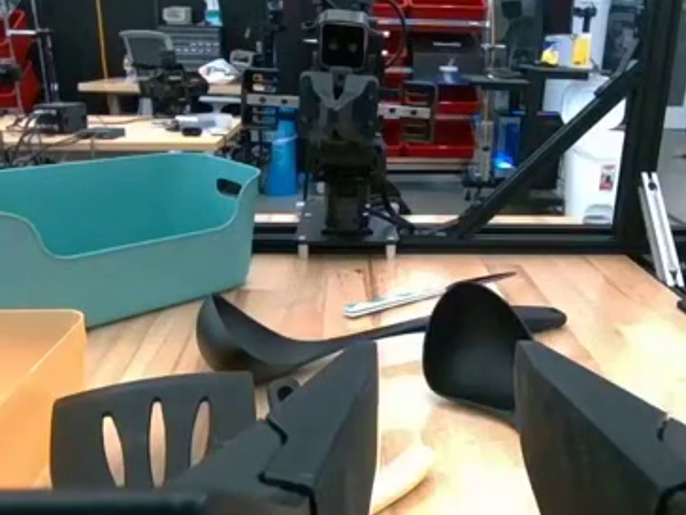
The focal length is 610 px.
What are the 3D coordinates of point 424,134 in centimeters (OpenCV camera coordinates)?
(65.4, -96.6, 479.9)

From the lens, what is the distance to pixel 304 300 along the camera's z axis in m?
0.630

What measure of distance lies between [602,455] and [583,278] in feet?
2.187

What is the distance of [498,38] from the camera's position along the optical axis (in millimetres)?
4737

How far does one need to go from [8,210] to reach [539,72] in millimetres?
3897

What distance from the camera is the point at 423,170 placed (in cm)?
497.0

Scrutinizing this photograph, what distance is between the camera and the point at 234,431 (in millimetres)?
364

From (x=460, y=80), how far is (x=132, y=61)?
230.8cm

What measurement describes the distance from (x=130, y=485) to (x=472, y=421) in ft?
0.725

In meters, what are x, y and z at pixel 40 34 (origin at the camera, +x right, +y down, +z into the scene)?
(-2.290, -1.692, 4.843)

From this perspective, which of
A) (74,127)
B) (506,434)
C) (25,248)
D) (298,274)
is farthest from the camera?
(74,127)

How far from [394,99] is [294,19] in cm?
112.9

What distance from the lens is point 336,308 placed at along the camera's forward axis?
1.997ft

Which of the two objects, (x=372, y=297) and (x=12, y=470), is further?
(x=372, y=297)

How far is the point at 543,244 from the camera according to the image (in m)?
0.771

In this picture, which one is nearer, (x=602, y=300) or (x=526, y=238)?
(x=602, y=300)

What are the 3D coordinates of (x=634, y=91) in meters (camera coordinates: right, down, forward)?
(0.348, -0.199, 0.704)

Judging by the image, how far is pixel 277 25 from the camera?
4617mm

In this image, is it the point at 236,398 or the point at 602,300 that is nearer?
the point at 236,398

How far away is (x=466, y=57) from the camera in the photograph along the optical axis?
4665mm

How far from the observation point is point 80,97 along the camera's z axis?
16.511 ft

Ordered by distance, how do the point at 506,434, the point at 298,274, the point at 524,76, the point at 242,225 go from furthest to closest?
the point at 524,76
the point at 298,274
the point at 242,225
the point at 506,434

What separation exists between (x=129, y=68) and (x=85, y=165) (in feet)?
15.728
